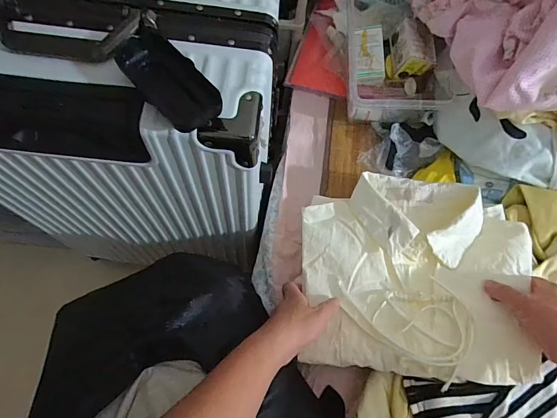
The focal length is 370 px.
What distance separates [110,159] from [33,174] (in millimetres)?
146

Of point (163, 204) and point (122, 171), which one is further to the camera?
point (163, 204)

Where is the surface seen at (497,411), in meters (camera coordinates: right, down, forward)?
(0.253, 0.233, 0.430)

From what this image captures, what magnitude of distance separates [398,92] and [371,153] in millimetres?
107

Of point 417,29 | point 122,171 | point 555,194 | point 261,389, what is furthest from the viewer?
point 417,29

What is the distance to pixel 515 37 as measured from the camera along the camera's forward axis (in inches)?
18.19

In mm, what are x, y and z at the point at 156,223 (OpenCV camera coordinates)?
(-206, 25, 627)

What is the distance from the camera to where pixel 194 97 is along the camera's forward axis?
1.130 feet

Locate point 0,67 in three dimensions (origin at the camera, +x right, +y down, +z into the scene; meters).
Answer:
(-0.272, -0.138, 0.365)

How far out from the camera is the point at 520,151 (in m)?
0.504

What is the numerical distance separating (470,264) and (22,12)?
23.75 inches

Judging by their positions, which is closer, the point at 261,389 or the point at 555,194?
the point at 261,389

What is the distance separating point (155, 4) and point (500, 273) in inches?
20.48

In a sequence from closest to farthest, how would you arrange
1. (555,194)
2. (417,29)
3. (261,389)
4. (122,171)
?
(261,389), (122,171), (555,194), (417,29)

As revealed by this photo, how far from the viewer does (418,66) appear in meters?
0.588

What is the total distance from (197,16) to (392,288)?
401mm

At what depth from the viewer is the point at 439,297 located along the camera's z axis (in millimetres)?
471

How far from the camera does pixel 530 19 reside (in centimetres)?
45.1

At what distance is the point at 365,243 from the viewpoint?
0.520 meters

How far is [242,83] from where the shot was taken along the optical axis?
0.375 metres

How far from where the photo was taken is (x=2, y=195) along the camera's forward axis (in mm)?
564

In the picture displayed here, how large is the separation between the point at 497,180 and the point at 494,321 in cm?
22.0

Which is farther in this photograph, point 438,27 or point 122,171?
point 438,27
